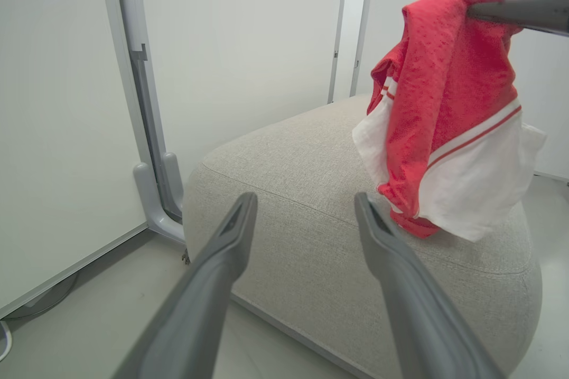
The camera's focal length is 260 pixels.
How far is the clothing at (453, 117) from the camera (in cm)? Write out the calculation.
Real span: about 21.5 cm
Edges: (413, 234), (487, 22)
Span in pixels = sqrt((487 - 413)^2 + (234 - 22)^2) = 225 px
Depth = focal length * real span / span in pixels = 260 * 21.5 / 225 = 24.8 cm
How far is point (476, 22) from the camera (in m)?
0.214
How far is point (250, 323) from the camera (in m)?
0.543
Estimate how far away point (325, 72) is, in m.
1.387
